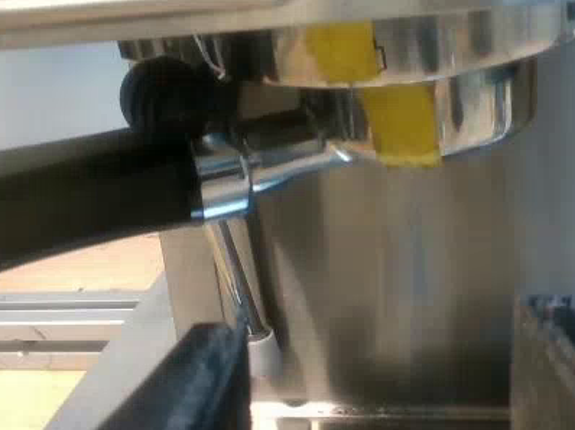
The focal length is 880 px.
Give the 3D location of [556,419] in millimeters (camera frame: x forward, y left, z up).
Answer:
(100, -31, -23)

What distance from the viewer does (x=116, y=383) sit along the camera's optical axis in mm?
366

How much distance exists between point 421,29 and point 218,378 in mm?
83

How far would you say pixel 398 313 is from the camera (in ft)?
0.97

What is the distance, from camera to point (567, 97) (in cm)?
24.6

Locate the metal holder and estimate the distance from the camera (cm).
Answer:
(399, 78), 17.1 cm

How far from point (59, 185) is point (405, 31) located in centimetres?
8.8

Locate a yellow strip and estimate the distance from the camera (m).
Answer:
[399,129], 0.204 m

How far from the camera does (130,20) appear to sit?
15.4cm

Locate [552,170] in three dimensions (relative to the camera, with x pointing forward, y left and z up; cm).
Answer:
(25.7, -7.9, 1.3)

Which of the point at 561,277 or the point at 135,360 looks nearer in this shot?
the point at 561,277

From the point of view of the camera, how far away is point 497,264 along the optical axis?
27.6 cm

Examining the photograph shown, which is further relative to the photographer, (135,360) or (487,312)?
(135,360)

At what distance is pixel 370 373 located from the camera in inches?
12.19

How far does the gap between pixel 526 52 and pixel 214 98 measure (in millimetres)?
120

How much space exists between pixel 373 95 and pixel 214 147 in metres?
0.04

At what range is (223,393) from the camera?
0.11 metres

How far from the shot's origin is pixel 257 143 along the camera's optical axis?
0.22m

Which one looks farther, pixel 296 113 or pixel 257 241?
pixel 257 241
